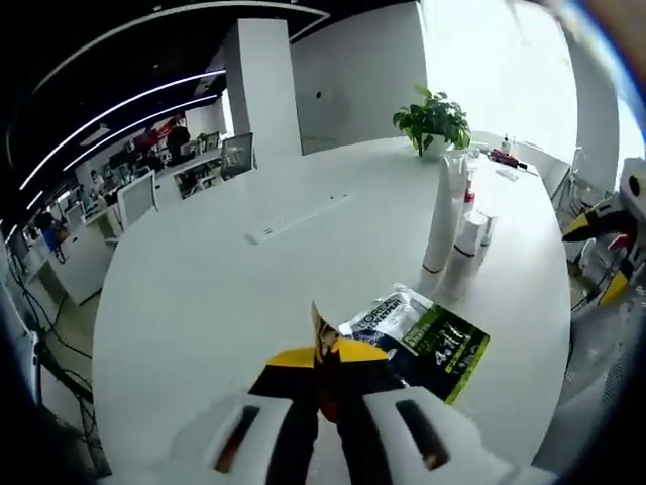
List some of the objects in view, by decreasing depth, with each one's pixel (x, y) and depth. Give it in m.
office chair: [212, 141]; 2.968 m
office chair: [192, 147]; 2.756 m
office chair: [237, 156]; 1.858 m
green potted plant: [432, 126]; 0.739 m
white power strip: [272, 230]; 0.444 m
white bottle: [458, 270]; 0.218 m
white bottle: [451, 187]; 0.188 m

